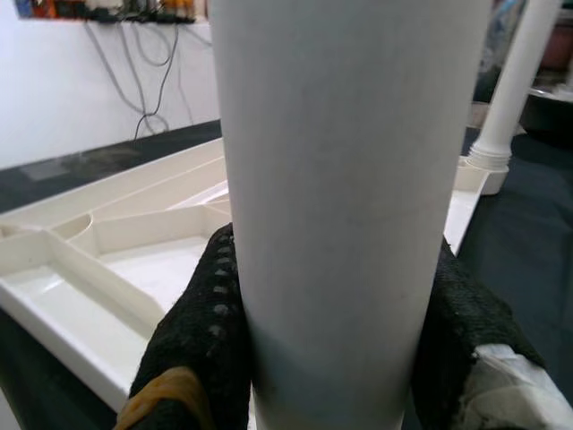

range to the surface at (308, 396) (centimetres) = 6.4
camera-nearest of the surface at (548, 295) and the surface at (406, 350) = surface at (406, 350)
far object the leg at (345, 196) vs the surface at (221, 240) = surface at (221, 240)
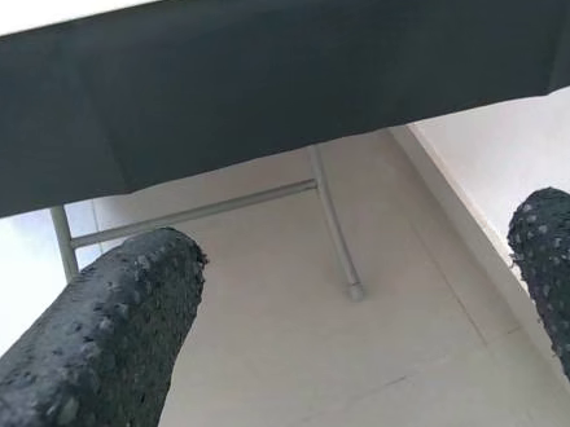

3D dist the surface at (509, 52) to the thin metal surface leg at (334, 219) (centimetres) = 62.8
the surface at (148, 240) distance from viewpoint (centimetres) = 8.9
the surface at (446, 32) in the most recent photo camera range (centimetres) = 31.4
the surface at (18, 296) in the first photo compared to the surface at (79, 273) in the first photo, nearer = surface at (18, 296) in the first photo
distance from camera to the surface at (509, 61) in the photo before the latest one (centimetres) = 45.4
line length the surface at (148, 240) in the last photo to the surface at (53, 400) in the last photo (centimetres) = 3.4
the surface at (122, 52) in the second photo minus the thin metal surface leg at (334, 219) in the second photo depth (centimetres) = -66.2
